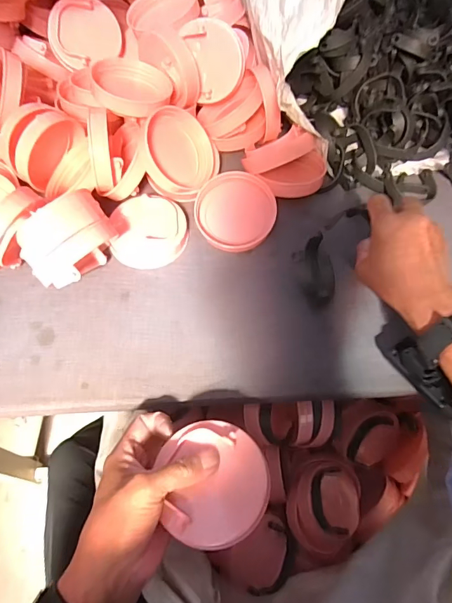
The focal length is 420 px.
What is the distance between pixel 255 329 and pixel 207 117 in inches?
13.04

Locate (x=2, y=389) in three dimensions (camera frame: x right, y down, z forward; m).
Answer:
(-0.227, 0.089, 0.425)

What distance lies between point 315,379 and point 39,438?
0.932 metres

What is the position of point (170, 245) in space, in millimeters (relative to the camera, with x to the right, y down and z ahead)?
(-66, -66, 495)

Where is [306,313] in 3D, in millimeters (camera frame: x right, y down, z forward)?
(93, 14, 482)

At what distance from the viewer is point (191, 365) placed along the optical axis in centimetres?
44.0

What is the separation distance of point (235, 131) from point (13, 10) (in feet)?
1.245

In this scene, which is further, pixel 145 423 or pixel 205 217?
pixel 205 217

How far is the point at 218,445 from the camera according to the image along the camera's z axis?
0.352 m

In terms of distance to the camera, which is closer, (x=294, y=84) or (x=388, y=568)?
(x=388, y=568)

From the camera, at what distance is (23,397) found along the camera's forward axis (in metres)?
0.420

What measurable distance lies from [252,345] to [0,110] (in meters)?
0.419

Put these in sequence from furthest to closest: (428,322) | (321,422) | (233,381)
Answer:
(321,422) → (233,381) → (428,322)

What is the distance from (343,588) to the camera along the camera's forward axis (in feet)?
1.455

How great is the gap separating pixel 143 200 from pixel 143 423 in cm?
27.2

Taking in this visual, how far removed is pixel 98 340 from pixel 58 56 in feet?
1.350

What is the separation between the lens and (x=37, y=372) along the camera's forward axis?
43.3cm

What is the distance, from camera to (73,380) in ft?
1.410

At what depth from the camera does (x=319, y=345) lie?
1.524 feet

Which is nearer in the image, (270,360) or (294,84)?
(270,360)

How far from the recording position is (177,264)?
502mm

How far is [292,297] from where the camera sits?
0.492m

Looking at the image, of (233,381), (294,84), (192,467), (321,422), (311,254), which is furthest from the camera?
(294,84)
